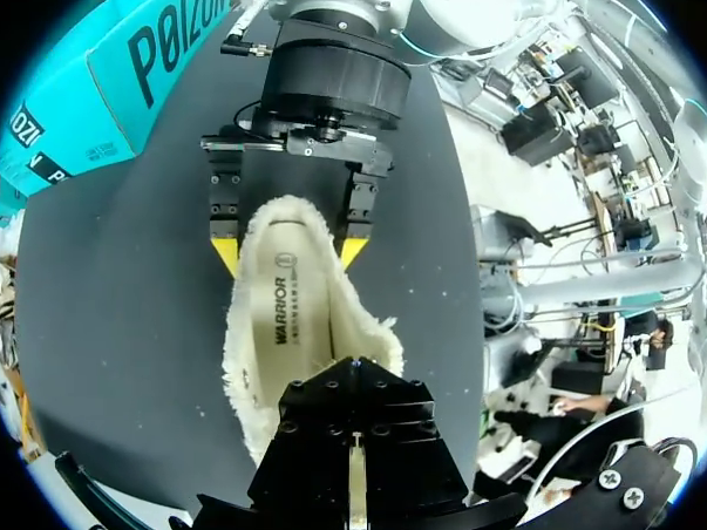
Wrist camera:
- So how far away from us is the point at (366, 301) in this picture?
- The camera is 0.233 meters from the point at (366, 301).
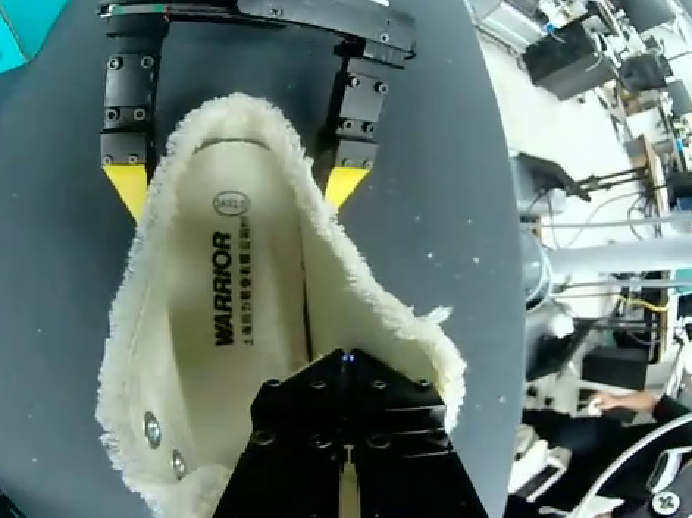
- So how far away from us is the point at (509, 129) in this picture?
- The camera is 1.401 meters from the point at (509, 129).
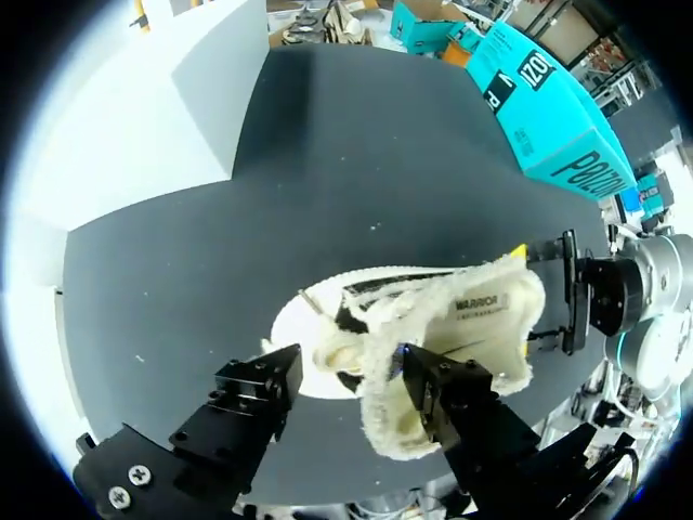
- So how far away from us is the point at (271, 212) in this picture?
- The camera is 0.201 meters from the point at (271, 212).
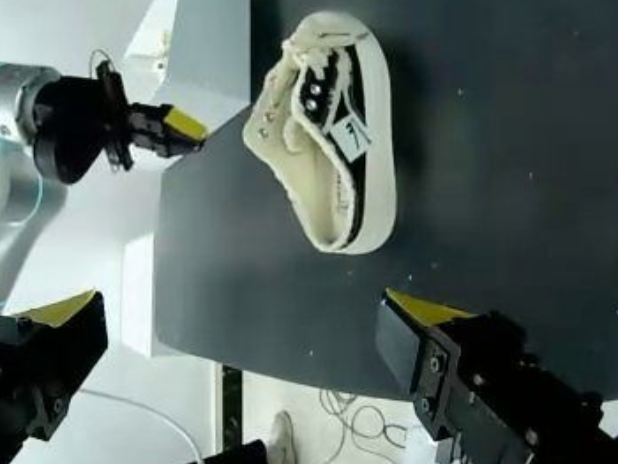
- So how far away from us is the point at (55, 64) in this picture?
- The camera is 1.281 meters from the point at (55, 64).
